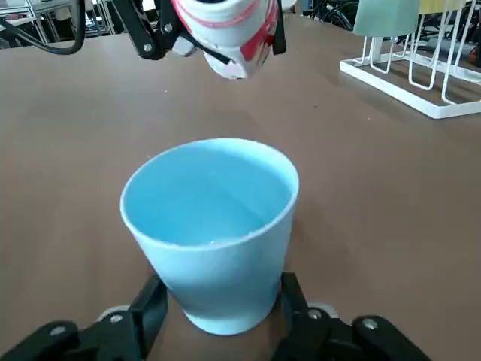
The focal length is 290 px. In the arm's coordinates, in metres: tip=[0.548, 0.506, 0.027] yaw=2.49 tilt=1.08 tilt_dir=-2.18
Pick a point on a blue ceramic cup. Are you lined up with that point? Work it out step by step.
Blue ceramic cup: pixel (212, 229)
Spot straight below the gripper: (229, 308)
Error right in the picture ~ -0.009 m
Error up in the picture ~ 0.035 m
Picture right, in the arm's axes = (cos(yaw), sin(yaw)) = (cos(2.49), sin(2.49)) = (-0.795, 0.606)
Picture up, in the arm's axes = (-sin(yaw), cos(yaw)) = (-0.606, -0.795)
Move = error right * picture right + error up * picture up = -0.009 * (-0.795, 0.606) + 0.035 * (-0.606, -0.795) = (-0.014, -0.033) m
Goal = tip + move = (0.548, 0.506) + (-0.014, -0.033) = (0.534, 0.473) m
Length of the move = sqrt((-0.014)**2 + (-0.033)**2) = 0.036 m
Lined up (within 0.02 m)? 0.036 >= 0.02, so no
